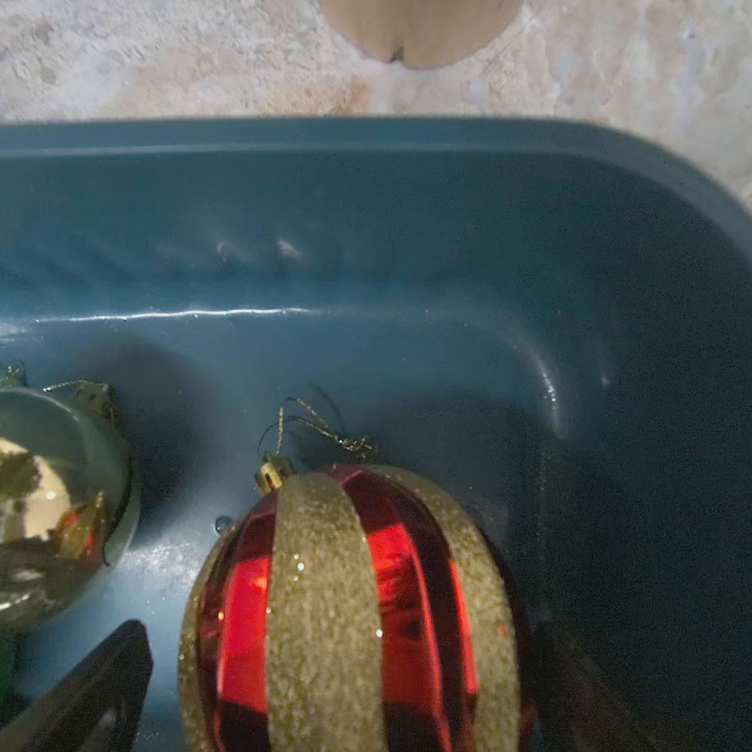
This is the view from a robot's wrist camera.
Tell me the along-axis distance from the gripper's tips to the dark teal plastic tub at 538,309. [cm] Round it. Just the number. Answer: 6
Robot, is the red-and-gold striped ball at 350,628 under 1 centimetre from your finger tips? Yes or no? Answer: no
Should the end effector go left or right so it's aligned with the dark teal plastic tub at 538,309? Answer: right
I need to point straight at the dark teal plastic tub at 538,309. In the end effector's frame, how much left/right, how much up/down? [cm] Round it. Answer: right: 6, up: 5
